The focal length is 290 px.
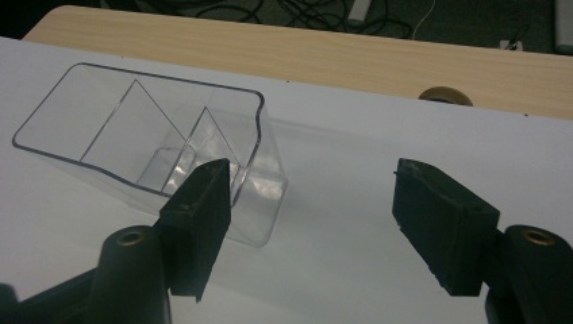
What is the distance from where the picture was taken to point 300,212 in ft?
0.72

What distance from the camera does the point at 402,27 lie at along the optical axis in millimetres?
1183

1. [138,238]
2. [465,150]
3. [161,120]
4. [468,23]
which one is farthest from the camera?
[468,23]

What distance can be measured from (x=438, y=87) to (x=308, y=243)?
0.20 metres

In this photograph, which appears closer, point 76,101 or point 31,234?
point 76,101

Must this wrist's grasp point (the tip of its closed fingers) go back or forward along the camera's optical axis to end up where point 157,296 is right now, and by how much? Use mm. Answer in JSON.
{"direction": "back", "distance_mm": 58}

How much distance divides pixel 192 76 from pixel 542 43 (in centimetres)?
130.2

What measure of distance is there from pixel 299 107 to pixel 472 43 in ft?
3.75

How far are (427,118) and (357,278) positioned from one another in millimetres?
142

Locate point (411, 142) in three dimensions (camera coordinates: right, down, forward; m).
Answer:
(0.100, -0.015, 0.234)

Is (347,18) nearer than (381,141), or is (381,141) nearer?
(381,141)

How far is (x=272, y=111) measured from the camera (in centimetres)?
26.8

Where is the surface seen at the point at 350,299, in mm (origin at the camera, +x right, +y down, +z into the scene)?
(42, 89, 189)

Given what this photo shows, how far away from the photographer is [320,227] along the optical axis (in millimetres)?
212

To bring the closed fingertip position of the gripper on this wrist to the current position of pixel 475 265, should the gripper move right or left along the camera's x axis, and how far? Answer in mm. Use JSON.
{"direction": "right", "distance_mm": 30}

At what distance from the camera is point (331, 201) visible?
220mm

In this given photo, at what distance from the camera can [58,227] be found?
24.2 centimetres

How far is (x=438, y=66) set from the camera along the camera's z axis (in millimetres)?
293

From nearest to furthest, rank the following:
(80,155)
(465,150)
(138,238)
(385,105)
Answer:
(138,238)
(80,155)
(465,150)
(385,105)

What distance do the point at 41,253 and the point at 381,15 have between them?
4.418 ft

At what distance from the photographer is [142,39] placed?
1.237 feet

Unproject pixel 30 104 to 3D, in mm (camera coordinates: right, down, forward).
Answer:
(-277, -62, 317)

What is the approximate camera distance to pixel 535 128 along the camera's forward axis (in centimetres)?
22.5

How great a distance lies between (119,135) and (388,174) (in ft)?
0.61

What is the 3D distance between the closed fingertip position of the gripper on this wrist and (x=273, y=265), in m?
0.12

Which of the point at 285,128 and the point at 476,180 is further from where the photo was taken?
the point at 285,128

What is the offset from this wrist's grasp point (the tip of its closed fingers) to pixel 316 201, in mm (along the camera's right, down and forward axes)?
(15, 24, 109)
